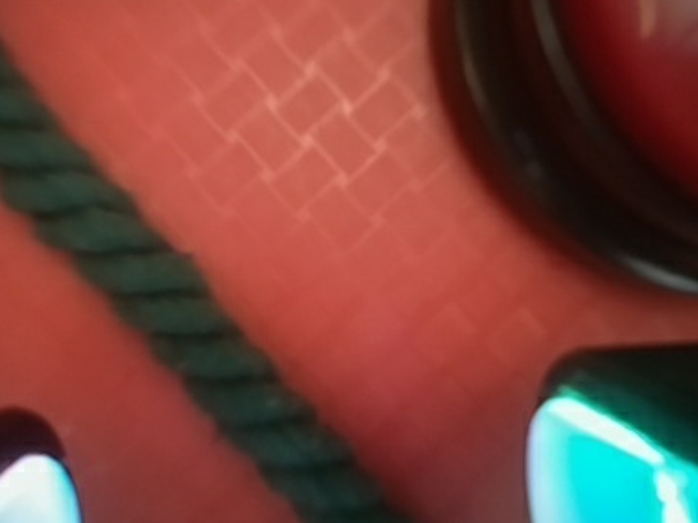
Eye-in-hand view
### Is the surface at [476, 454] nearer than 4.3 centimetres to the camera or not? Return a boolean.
false

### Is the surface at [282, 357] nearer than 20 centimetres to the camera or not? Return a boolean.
true

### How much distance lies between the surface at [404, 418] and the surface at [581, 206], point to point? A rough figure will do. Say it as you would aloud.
four centimetres

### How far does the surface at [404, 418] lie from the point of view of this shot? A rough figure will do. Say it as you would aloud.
ten centimetres

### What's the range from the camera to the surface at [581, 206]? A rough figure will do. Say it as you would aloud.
nine centimetres

